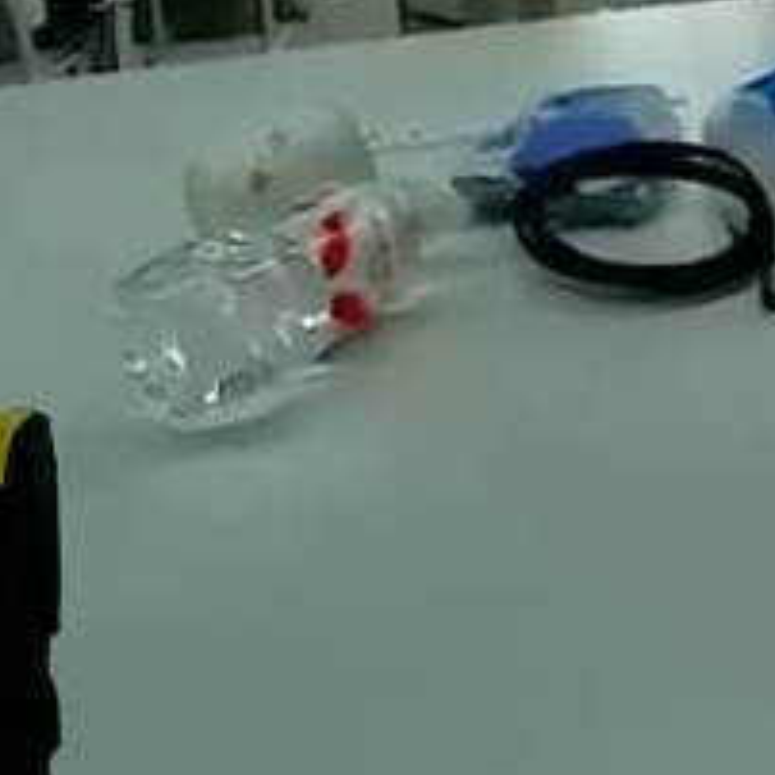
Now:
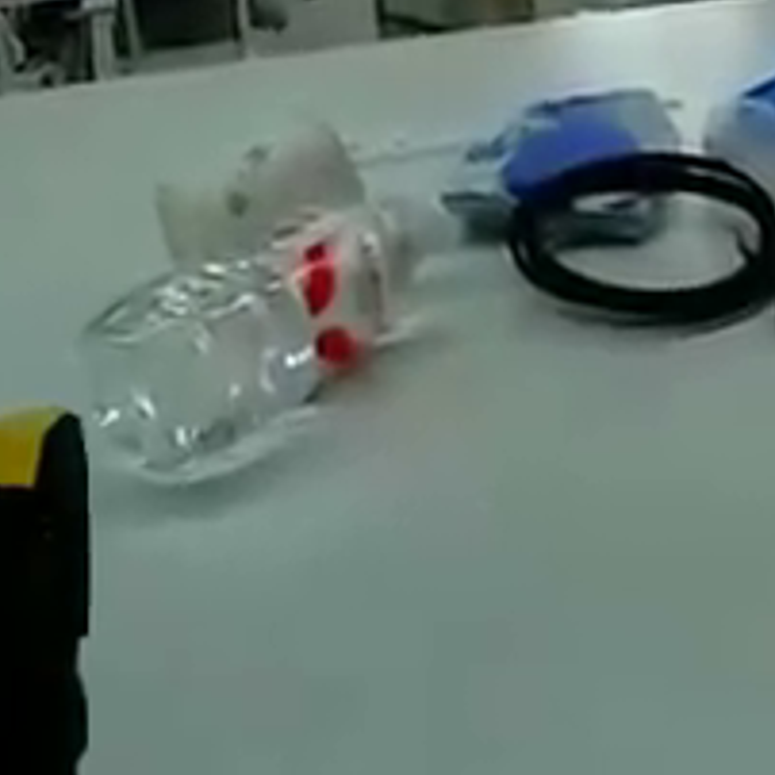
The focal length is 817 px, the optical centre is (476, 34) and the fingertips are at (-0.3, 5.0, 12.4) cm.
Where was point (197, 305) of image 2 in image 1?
[223, 266]
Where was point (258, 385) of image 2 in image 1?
[278, 340]
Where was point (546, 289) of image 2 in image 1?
[547, 265]
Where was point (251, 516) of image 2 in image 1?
[265, 465]
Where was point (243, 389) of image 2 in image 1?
[263, 345]
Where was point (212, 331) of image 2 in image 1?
[237, 290]
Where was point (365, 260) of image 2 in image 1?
[376, 233]
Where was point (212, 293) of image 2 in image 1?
[236, 256]
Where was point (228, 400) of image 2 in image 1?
[249, 355]
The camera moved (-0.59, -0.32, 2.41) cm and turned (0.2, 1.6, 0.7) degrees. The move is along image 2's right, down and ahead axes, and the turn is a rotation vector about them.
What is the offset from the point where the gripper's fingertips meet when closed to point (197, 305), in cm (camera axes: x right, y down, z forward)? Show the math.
Match in image 1: (223, 266)
Lens distortion: too large to triangulate
Estimated depth ~ 24.0 cm
Right of the camera ~ -8.9 cm
Down from the camera ~ 8.6 cm
From the fingertips = (right, down, depth) - fingertips = (-8.9, 8.6, 24.0) - (-0.3, 5.0, 12.4) = (-8.6, 3.6, 11.6) cm
Between the fingers? no
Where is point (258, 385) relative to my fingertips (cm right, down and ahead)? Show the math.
Match in image 1: (278, 340)
Lens distortion: too large to triangulate
Estimated depth ~ 24.1 cm
Right of the camera ~ -7.0 cm
Down from the camera ~ 11.4 cm
From the fingertips = (right, down, depth) - fingertips = (-7.0, 11.4, 24.1) - (-0.3, 5.0, 12.4) = (-6.7, 6.4, 11.7) cm
Between the fingers? no
